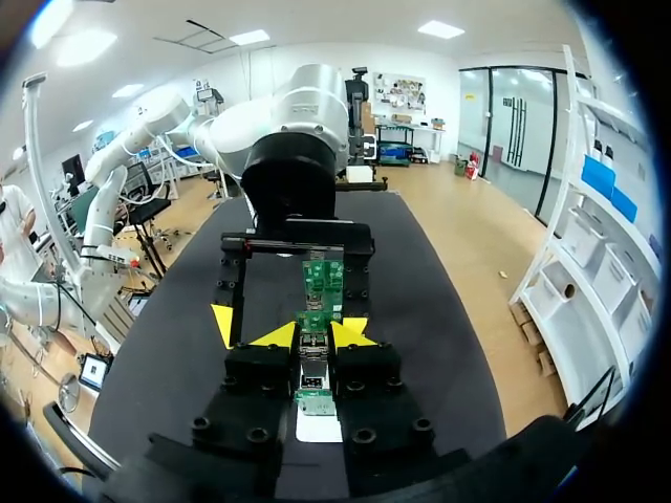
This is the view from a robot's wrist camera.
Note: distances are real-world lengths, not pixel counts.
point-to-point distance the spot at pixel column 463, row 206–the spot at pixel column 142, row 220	3.3 meters.
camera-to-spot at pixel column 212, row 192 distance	3.1 meters.
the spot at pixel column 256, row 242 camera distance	0.2 meters.
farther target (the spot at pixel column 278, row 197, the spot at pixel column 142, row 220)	The spot at pixel column 142, row 220.
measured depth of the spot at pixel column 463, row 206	2.2 meters.
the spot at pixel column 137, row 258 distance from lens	0.5 meters.
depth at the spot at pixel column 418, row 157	3.5 meters.
